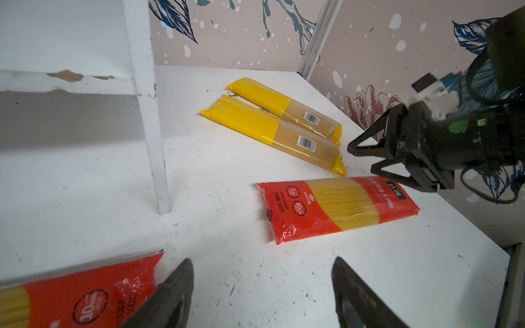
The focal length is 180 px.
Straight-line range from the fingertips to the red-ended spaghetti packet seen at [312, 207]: nineteen centimetres.
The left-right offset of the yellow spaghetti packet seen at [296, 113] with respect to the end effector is nine centimetres right.
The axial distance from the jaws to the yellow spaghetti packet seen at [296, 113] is thirty-eight centimetres.
